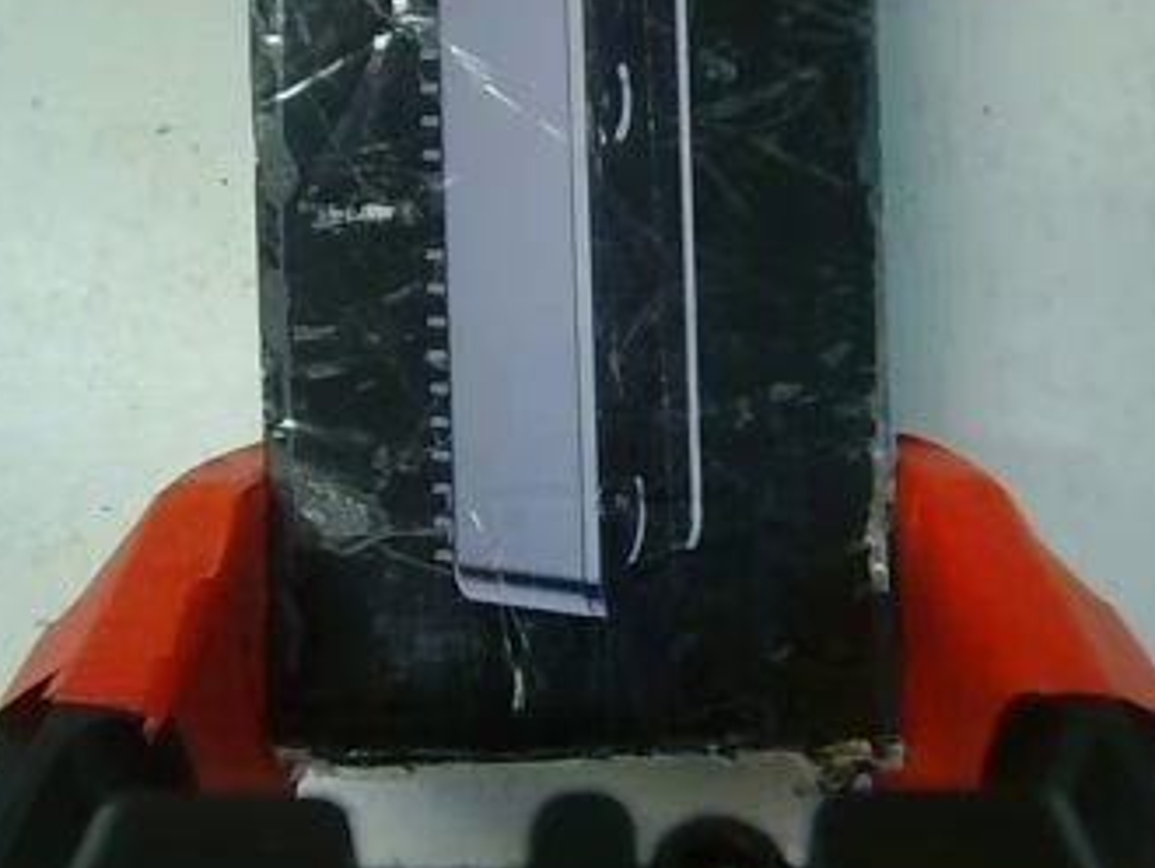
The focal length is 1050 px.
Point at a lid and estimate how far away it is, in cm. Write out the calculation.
Pixel: (568, 208)
Edges: (261, 225), (874, 203)
Apparent span = √((874 - 261)² + (225 - 203)²) = 613 px
Physical span ≈ 6.0 cm
Depth = focal length × physical span / apparent span = 1050 × 6.0 / 613 = 10.3 cm
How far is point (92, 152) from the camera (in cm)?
14.8
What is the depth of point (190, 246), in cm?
14.7
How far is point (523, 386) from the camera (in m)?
0.102
